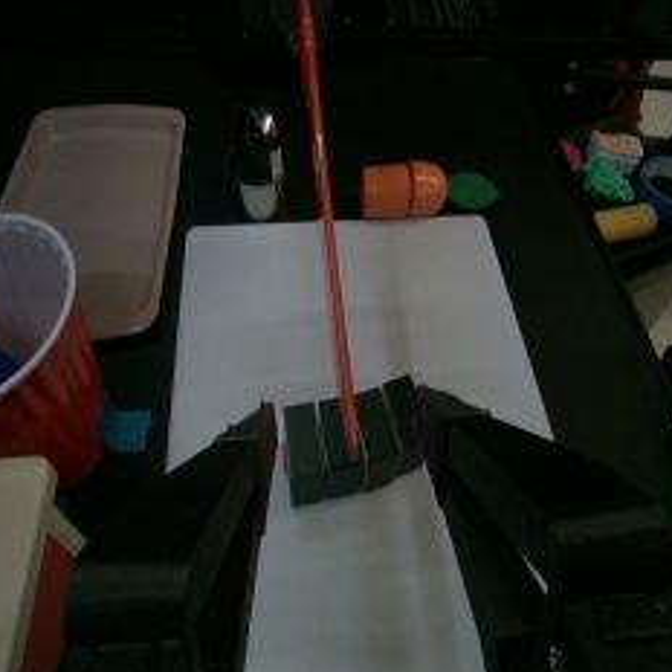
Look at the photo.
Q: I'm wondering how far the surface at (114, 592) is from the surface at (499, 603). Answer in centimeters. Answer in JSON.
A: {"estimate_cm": 8.3}
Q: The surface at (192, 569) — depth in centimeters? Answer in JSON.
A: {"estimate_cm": 7.3}
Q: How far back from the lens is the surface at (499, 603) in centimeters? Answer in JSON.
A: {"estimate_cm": 10.4}
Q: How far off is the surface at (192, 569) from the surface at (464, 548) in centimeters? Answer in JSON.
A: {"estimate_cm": 7.1}
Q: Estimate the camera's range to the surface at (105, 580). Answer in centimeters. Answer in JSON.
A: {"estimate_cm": 7.1}
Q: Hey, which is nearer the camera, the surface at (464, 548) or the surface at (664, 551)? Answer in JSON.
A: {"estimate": "surface at (664, 551)"}
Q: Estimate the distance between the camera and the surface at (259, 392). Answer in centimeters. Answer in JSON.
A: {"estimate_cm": 34.3}
